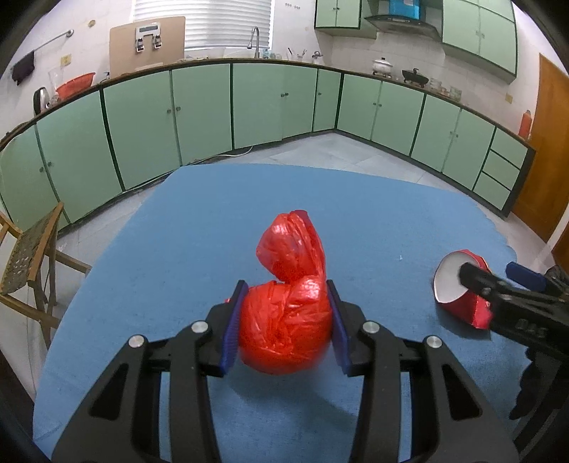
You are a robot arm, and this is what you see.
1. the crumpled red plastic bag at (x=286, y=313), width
4.0 centimeters
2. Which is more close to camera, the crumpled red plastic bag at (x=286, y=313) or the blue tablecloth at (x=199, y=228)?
The crumpled red plastic bag
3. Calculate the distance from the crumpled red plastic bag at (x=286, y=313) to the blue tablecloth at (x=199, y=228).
16.6 centimeters
